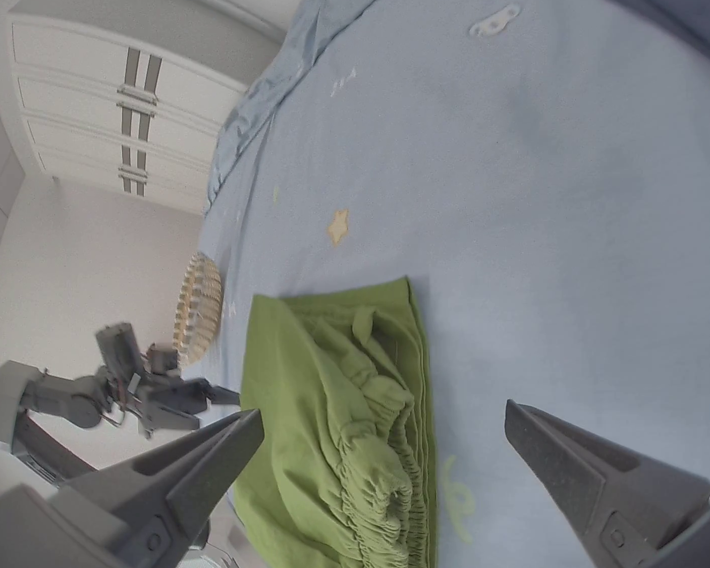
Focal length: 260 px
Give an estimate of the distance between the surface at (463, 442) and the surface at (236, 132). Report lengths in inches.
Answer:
38.4 inches
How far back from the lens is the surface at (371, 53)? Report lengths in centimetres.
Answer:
28.3 centimetres
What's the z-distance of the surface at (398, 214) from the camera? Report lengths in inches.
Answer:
7.5 inches
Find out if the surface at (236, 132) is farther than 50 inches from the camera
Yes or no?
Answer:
no
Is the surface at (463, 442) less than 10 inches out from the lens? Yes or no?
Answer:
yes
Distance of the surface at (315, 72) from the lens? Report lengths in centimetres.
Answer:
43.7 centimetres
